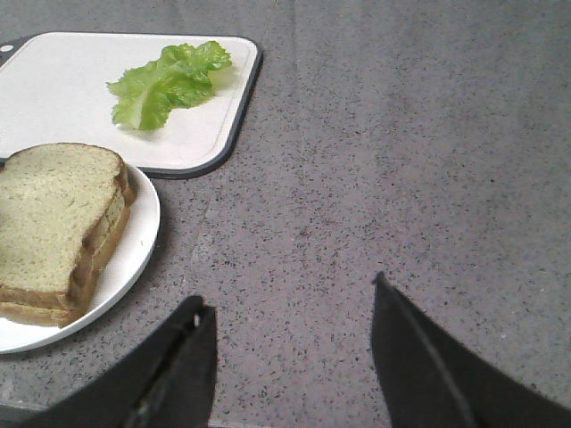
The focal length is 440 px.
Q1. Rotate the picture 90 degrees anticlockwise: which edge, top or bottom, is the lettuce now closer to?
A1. Bottom.

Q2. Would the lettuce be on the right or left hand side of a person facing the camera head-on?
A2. Right.

